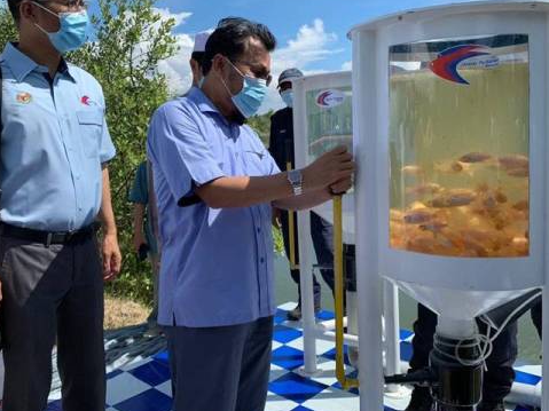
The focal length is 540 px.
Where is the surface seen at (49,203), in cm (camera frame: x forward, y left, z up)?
(183, 77, 1)

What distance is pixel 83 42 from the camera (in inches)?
77.7

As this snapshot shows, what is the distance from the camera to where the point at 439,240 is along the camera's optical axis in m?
1.42

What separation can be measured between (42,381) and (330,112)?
1.78 meters

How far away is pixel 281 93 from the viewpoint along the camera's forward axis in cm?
391

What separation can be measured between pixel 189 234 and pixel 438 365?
832mm

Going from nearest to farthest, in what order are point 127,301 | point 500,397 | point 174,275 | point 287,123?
1. point 174,275
2. point 500,397
3. point 287,123
4. point 127,301

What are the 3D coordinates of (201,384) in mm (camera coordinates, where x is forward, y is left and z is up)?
(1621, 219, -532)

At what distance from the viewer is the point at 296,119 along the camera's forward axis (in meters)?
2.85

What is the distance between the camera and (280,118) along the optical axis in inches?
161

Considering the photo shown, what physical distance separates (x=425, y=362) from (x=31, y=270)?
6.00 feet

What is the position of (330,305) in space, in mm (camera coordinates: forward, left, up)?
(5808, -598, -1061)

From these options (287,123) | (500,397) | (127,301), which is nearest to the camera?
(500,397)

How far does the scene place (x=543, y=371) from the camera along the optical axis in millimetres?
1541

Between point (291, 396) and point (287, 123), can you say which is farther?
point (287, 123)

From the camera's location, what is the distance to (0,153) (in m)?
1.76

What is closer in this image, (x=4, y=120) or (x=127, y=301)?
(x=4, y=120)

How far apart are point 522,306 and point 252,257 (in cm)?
83

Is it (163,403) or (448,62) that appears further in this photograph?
(163,403)

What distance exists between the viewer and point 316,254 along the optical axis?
4.02 meters

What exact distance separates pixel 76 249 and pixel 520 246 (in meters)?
1.45

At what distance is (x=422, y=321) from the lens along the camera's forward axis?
2608 mm

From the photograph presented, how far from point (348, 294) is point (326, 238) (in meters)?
0.59
